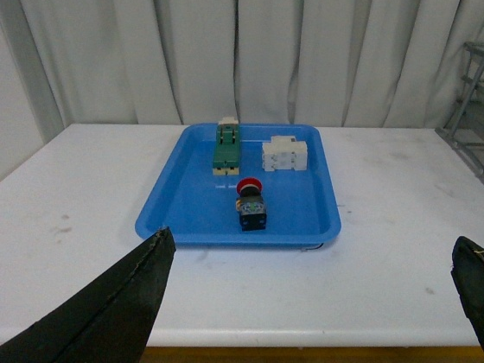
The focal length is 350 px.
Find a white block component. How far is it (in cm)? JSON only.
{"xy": [285, 155], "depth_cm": 59.9}
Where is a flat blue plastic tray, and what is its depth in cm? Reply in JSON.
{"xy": [191, 199], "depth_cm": 53.3}
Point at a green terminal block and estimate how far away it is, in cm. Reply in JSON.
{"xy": [226, 155], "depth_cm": 58.9}
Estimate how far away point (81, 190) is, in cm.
55.1
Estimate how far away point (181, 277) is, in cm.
40.7
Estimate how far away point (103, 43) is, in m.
0.630
